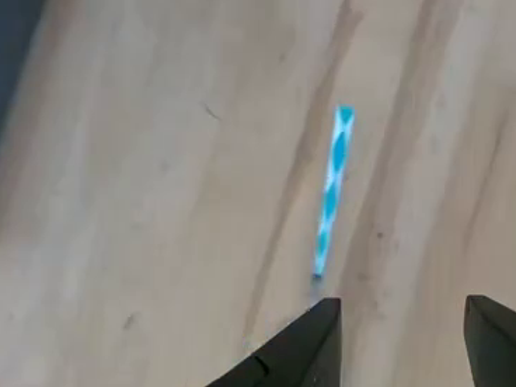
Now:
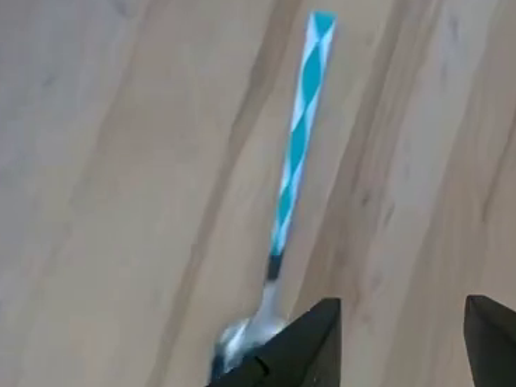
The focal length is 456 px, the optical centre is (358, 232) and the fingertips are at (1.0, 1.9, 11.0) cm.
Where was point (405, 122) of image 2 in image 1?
[407, 180]
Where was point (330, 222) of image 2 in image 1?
[354, 252]
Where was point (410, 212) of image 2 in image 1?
[412, 243]
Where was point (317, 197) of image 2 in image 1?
[345, 235]
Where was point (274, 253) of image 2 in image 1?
[315, 276]
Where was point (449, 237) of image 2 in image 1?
[441, 261]
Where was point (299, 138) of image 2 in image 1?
[332, 196]
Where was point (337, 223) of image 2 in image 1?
[360, 253]
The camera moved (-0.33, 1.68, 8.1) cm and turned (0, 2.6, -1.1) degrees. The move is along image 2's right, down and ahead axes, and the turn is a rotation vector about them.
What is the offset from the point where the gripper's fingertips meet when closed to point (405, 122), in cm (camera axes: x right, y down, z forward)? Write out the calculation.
Same point in image 1: (407, 180)
Lens distortion: small
Corrected for the turn = (407, 180) rotated by (0, -2.6, 1.1) degrees = (387, 181)
Disparity in y = 181 − 122 = 59 px
Pixels from centre = 181 − 232 = -51 px
Depth = (focal length × move down − pixels from centre × move ahead) ÷ disparity = (456 × 1.68 − (-51) × 8.1) ÷ 59 = (766.08 − (-413.1)) ÷ 59 = 1179.18 ÷ 59 = 20.0 cm
Right of the camera = (x − centre x) × depth ÷ focal length = (405 − 358) × 20.0 ÷ 456 = 2.1 cm
Down from the camera = (y − centre y) × depth ÷ focal length = (122 − 232) × 20.0 ÷ 456 = -4.8 cm
Offset = (right, down, depth) − fingertips = (2.1, -4.8, 20.0) − (1.0, 1.9, 11.0) = (1.1, -6.7, 9.0) cm
Is that point where the fingertips would close? no
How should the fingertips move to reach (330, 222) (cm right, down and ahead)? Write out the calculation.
Same point in image 1: (354, 252)
Lens distortion: small
Corrected for the turn = (354, 252) rotated by (0, -2.6, 1.1) degrees = (333, 252)
Disparity in y = 252 − 222 = 30 px
Pixels from centre = 252 − 232 = 20 px
Depth = (focal length × move down − pixels from centre × move ahead) ÷ disparity = (456 × 1.68 − 20 × 8.1) ÷ 30 = (766.08 − 162) ÷ 30 = 604.08 ÷ 30 = 20.1 cm
Right of the camera = (x − centre x) × depth ÷ focal length = (330 − 358) × 20.1 ÷ 456 = -1.2 cm
Down from the camera = (y − centre y) × depth ÷ focal length = (222 − 232) × 20.1 ÷ 456 = -0.4 cm
Offset = (right, down, depth) − fingertips = (-1.2, -0.4, 20.1) − (1.0, 1.9, 11.0) = (-2.2, -2.3, 9.1) cm
Is that point where the fingertips would close? no
